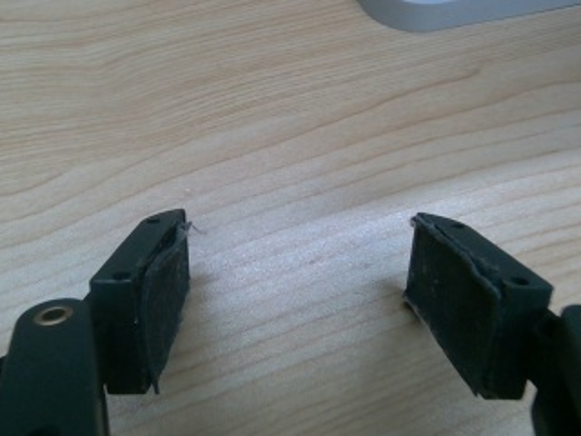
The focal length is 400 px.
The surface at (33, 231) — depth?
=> roughly 4.3 inches
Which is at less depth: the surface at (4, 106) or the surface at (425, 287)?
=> the surface at (425, 287)
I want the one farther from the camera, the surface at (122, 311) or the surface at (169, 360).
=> the surface at (169, 360)
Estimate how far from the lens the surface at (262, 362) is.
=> roughly 3.9 inches
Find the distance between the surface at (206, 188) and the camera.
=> roughly 4.8 inches
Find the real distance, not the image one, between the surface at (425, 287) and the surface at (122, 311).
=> roughly 2.5 inches
